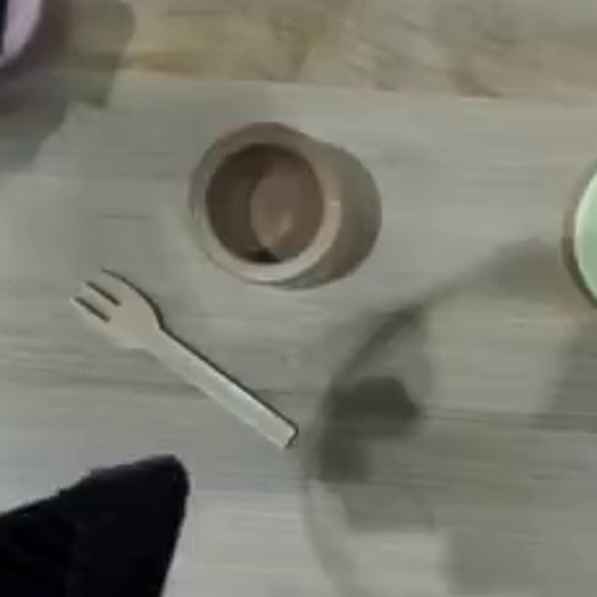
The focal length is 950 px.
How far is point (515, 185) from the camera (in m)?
0.401
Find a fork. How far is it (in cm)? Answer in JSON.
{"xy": [182, 362], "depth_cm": 41.2}
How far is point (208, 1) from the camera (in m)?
0.402
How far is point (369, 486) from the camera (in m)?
0.416
